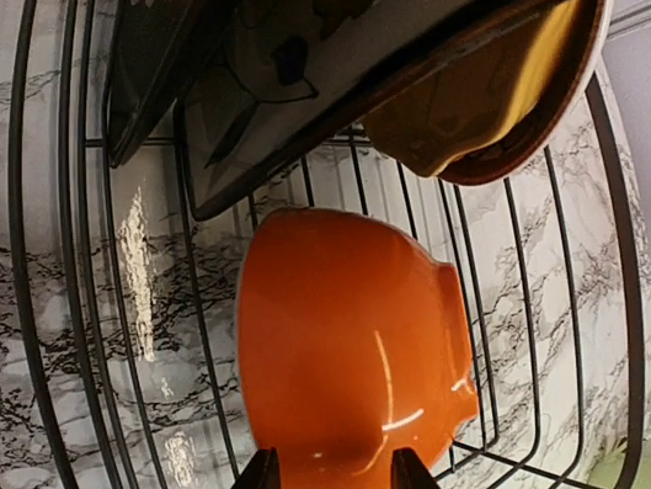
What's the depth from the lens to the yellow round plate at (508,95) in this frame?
10.0 cm
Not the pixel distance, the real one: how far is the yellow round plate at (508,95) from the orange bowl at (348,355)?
8.1 cm
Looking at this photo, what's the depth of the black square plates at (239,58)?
12.1 cm
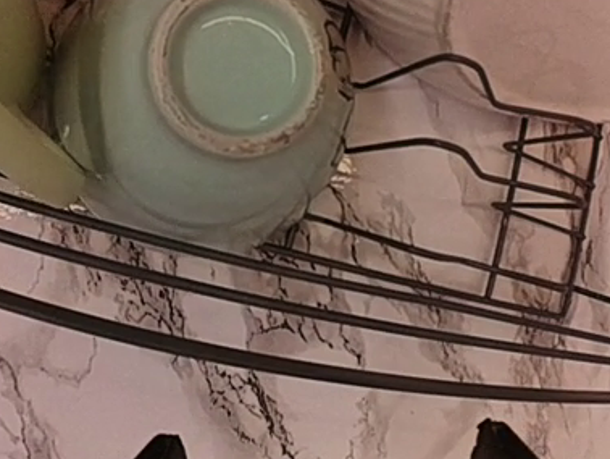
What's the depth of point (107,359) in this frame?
22.3 cm
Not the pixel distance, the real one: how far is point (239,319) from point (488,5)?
16.0 cm
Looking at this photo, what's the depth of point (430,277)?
26.6 cm
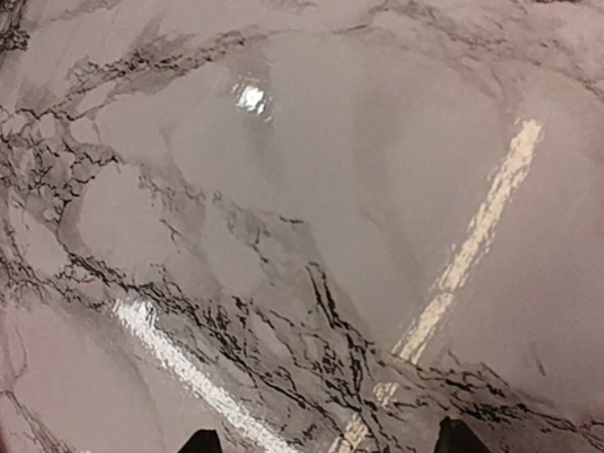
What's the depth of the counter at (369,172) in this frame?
13.3 cm
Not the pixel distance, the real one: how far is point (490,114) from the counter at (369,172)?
4.0 cm
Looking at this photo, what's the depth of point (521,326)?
10.9 cm
